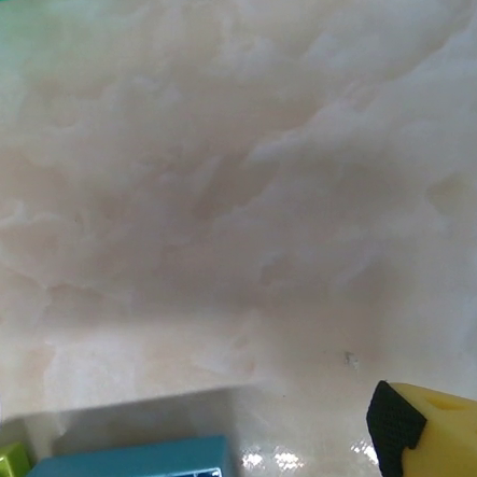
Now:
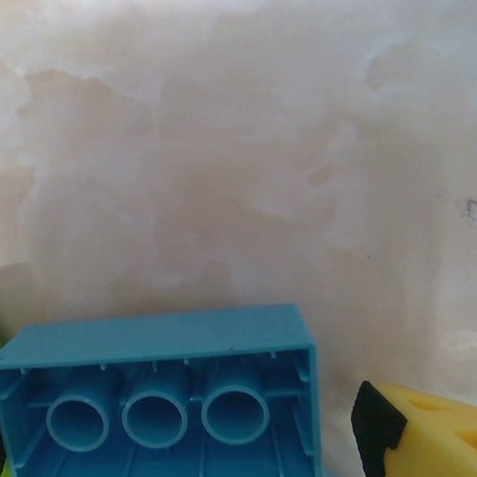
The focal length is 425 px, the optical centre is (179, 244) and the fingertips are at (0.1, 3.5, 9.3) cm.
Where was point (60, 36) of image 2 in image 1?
[69, 264]
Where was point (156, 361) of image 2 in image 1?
out of view
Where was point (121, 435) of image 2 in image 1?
out of view
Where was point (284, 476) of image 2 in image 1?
out of view
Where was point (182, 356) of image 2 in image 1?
out of view
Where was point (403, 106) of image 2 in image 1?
[288, 294]
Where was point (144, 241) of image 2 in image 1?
[128, 392]
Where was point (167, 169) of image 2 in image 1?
[140, 343]
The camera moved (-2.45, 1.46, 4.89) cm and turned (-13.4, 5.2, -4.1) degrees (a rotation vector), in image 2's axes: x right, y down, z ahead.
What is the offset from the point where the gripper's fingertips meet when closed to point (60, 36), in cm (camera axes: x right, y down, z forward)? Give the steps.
Same point in image 1: (69, 264)
Lens distortion: small
Corrected for the turn = (69, 264) rotated by (13.4, -5.2, 4.1) degrees = (26, 153)
Parallax in y = 153 - 36 = 117 px
Pixels from centre = 153 - 244 = -91 px
Depth = (focal length * move down - pixels from centre * move ahead) / parallax = (425 * 1.46 - (-91) * 4.89) / 117 = (620.5 - (-444.99)) / 117 = 1065.49 / 117 = 9.1 cm
Right of the camera = (x - centre x) * depth / focal length = (60 - 179) * 9.1 / 425 = -2.5 cm
Down from the camera = (y - centre y) * depth / focal length = (36 - 244) * 9.1 / 425 = -4.5 cm
From the fingertips = (right, down, depth) - fingertips = (-2.5, -4.5, 9.1) - (0.1, 3.5, 9.3) = (-2.6, -8.0, -0.2) cm
If I closed now, would that point be between the fingertips? no
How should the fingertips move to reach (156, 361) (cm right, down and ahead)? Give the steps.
Same point in image 1: out of view, so can't triangulate
Depth by eye ≈ 8.3 cm
Right of the camera = (x - centre x) * depth / focal length = (156 - 179) * 8.3 / 425 = -0.4 cm
Down from the camera = (y - centre y) * depth / focal length = (361 - 244) * 8.3 / 425 = 2.3 cm
From the fingertips = (right, down, depth) - fingertips = (-0.4, 2.3, 8.3) - (0.1, 3.5, 9.3) = (-0.5, -1.2, -1.0) cm
If I closed now, would that point be between the fingertips? maybe
